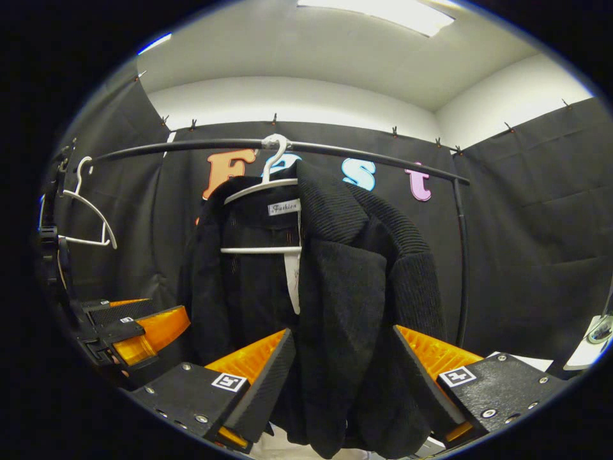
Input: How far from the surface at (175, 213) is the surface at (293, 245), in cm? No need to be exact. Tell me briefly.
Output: Straight-line distance, the surface at (293, 245) to the surface at (175, 213): 102 cm.
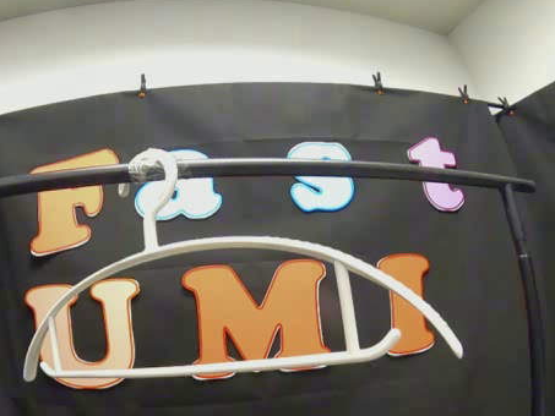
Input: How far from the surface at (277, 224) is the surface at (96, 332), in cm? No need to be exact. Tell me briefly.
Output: Straight-line distance, the surface at (96, 332) to the surface at (277, 224): 58 cm.
